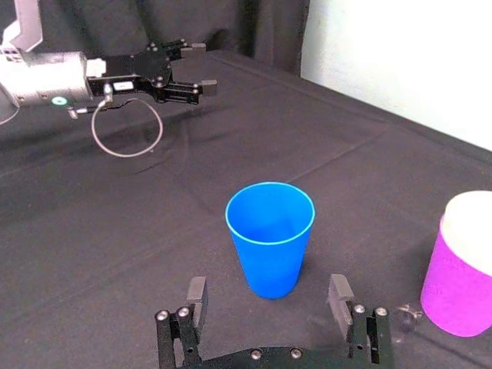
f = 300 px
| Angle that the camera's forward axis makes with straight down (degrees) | 51 |
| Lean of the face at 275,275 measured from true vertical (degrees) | 7 |
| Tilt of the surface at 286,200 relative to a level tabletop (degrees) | 84 |
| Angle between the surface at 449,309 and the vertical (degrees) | 8 |
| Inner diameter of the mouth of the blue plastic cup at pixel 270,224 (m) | 0.060 |
